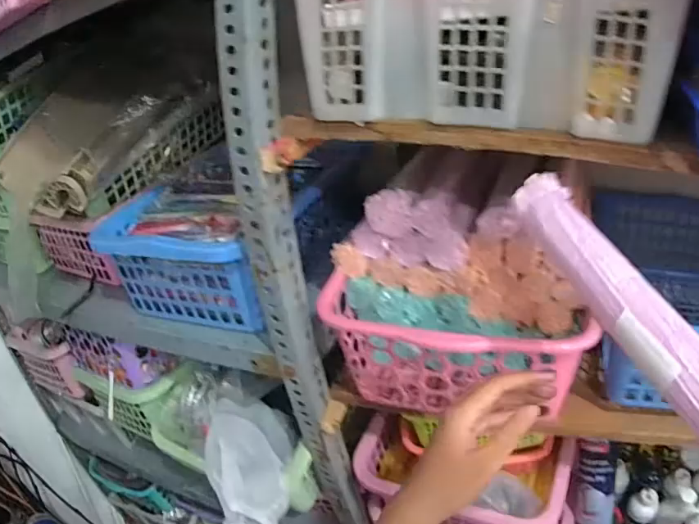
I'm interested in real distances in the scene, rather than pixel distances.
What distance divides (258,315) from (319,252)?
0.169 meters

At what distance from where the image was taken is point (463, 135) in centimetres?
40.9

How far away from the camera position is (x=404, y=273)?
0.596 metres

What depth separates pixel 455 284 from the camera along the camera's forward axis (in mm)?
576

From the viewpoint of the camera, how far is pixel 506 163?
26.15 inches

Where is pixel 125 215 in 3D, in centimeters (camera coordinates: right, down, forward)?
(-35.6, -7.3, 72.6)

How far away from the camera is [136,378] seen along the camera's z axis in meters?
0.803

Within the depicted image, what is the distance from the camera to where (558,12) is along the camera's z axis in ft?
1.052

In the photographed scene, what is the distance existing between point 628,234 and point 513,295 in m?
0.371

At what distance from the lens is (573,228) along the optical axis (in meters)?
0.354

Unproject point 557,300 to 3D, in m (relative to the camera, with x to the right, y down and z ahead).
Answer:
(0.238, 0.044, 0.538)

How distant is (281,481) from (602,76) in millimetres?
615

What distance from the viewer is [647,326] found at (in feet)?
0.896

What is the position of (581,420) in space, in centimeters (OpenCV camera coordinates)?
(27.3, 19.5, 53.9)

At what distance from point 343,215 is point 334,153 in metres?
0.101

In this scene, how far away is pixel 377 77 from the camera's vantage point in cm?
40.6
